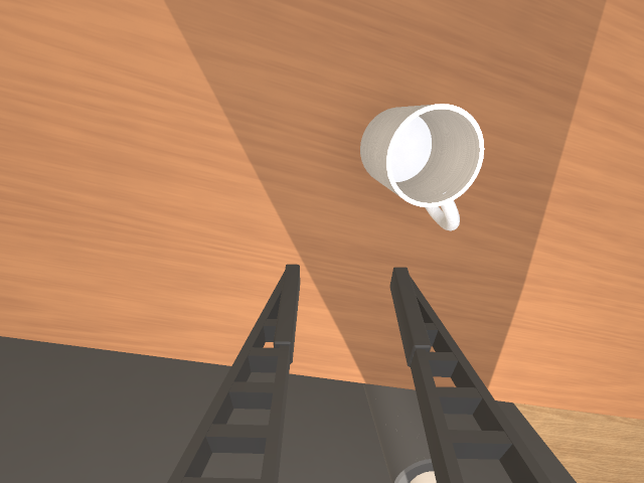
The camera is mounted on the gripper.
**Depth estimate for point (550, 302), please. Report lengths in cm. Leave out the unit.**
36.1

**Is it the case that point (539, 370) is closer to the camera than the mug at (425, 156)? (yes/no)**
No.

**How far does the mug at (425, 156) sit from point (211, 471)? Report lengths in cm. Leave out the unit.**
54.1

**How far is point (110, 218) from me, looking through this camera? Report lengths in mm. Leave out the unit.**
277

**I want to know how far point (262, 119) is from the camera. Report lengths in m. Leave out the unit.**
0.262

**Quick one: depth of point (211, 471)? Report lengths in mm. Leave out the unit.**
493

